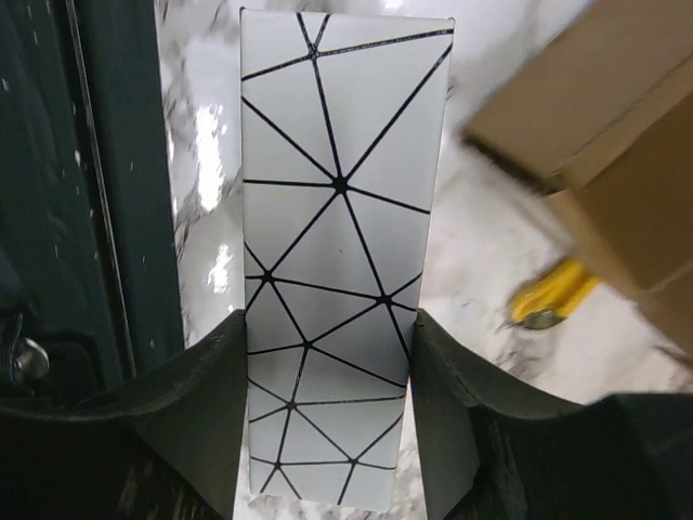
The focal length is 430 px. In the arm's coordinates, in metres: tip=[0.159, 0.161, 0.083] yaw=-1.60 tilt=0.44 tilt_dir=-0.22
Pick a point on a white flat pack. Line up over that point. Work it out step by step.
White flat pack: pixel (337, 272)
Spot straight below the gripper: (332, 318)
Offset right in the picture ≈ 0.001 m
Offset up in the picture ≈ 0.026 m
Picture right, in the arm's axes = (cos(yaw), sin(yaw)) = (cos(-1.60), sin(-1.60)) = (-0.029, -1.000)
Picture up, in the arm's axes = (-sin(yaw), cos(yaw)) = (1.000, -0.029)
Move = offset right * picture right + offset up * picture up = 0.001 * (-0.029, -1.000) + 0.026 * (1.000, -0.029) = (0.026, -0.002) m
Goal = tip + move = (0.159, 0.161) + (0.026, -0.002) = (0.185, 0.159) m
Distance to move = sqrt(0.026^2 + (-0.002)^2) = 0.026 m
Lined up to begin with (within 0.02 m)? 0.026 >= 0.02, so no
